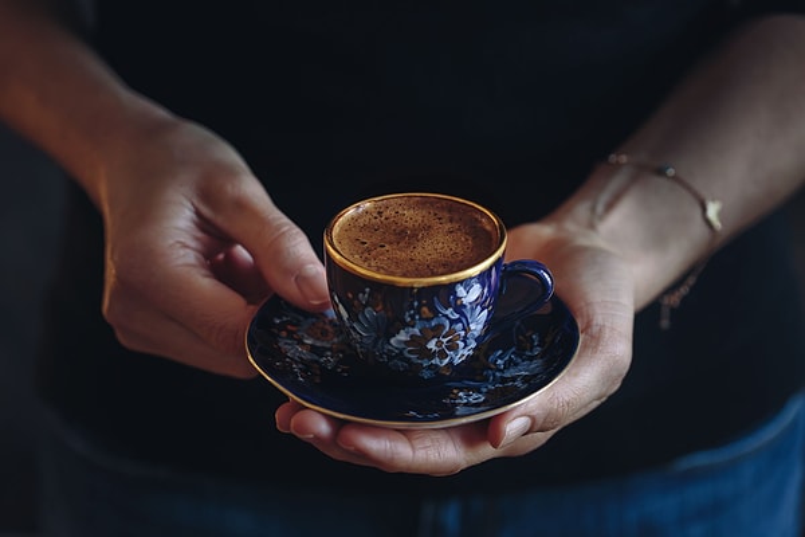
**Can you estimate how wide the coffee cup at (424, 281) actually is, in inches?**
2.5 inches

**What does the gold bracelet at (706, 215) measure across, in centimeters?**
6.7 centimeters

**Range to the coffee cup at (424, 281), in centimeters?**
46.5 centimeters

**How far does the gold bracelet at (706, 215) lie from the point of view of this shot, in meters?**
0.578 meters

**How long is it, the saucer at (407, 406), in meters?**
0.108 meters

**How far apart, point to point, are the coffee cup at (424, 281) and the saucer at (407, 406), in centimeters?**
4.2 centimeters

